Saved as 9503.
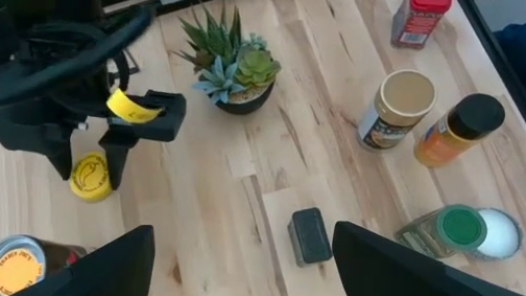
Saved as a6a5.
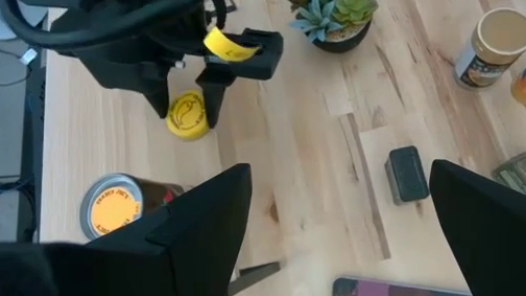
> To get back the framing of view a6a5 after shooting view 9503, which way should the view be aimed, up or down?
down
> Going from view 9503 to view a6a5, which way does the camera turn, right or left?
left
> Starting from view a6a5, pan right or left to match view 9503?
right
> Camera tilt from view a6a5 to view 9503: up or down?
up
